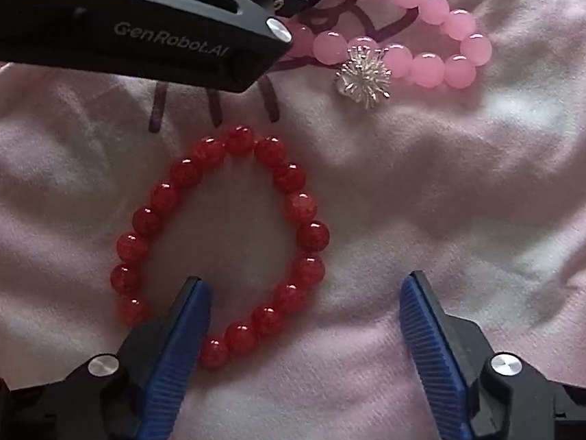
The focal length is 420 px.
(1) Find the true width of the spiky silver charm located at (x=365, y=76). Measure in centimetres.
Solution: Approximately 1.7 centimetres
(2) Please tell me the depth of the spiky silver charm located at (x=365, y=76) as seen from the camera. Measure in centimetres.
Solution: Approximately 13.7 centimetres
